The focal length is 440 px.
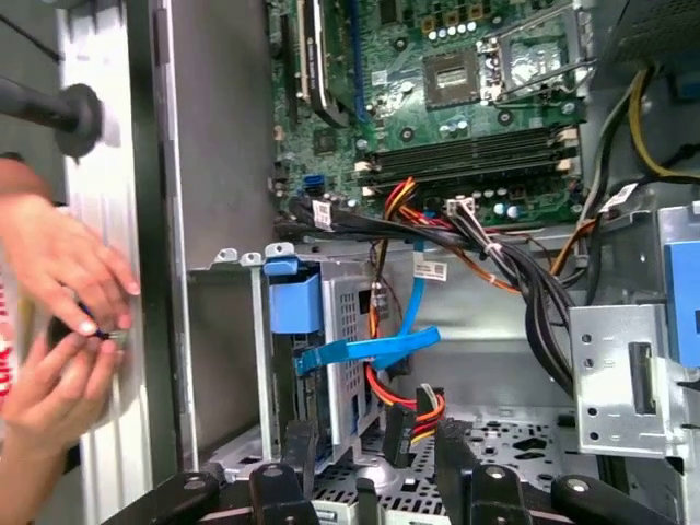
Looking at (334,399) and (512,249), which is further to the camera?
(512,249)

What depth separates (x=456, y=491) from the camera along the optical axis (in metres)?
0.117

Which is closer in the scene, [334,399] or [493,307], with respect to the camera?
[334,399]

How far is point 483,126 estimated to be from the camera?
32.8cm

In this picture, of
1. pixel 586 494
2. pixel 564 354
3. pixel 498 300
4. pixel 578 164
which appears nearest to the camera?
pixel 586 494

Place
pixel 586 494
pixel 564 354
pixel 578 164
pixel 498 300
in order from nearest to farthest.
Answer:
1. pixel 586 494
2. pixel 564 354
3. pixel 578 164
4. pixel 498 300

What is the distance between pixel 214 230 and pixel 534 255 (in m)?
0.234

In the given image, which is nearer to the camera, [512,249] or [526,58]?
[512,249]

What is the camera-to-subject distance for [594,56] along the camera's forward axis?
27.5 cm

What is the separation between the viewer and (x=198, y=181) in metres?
0.291

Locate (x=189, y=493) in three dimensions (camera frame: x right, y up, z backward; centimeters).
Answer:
(-3.6, -5.2, -9.9)

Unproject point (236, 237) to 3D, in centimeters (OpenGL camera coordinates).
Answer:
(-8.3, 2.2, -32.6)

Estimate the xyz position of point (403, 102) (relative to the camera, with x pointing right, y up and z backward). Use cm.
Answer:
(4.5, 13.3, -35.0)

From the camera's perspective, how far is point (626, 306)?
6.77 inches

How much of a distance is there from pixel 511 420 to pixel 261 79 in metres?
0.349

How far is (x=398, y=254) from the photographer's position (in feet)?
1.193

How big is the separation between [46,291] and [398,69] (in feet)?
1.272

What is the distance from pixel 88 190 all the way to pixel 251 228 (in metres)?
0.274

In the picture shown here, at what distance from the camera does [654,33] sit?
23.9cm

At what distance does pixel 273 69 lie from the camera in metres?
0.391

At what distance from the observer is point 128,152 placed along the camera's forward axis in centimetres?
47.6

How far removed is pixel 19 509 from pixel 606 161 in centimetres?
71.8

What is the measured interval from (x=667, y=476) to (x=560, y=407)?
6.03 inches
